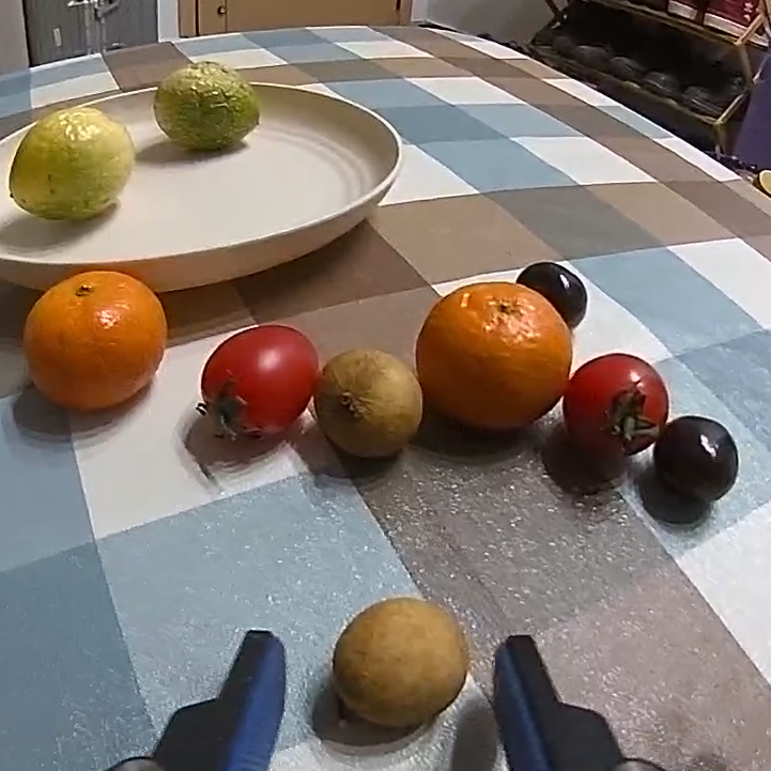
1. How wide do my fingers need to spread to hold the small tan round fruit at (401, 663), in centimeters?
2.5 centimeters
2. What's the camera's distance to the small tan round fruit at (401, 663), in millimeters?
116 millimeters
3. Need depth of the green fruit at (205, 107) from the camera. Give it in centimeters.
26.4 centimeters
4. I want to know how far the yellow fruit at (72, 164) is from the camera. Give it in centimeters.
20.7 centimeters
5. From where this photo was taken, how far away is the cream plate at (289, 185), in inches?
10.7 inches
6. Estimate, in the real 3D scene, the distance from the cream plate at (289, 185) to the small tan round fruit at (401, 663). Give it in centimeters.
23.1 centimeters
